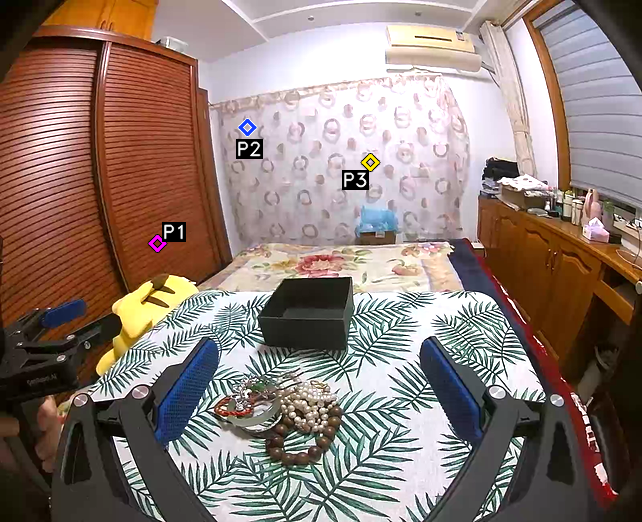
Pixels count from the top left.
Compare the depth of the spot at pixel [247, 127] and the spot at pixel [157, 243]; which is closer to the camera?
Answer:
The spot at pixel [157, 243]
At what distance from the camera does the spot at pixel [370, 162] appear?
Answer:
1.99m
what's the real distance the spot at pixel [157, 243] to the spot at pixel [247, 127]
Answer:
1.60m
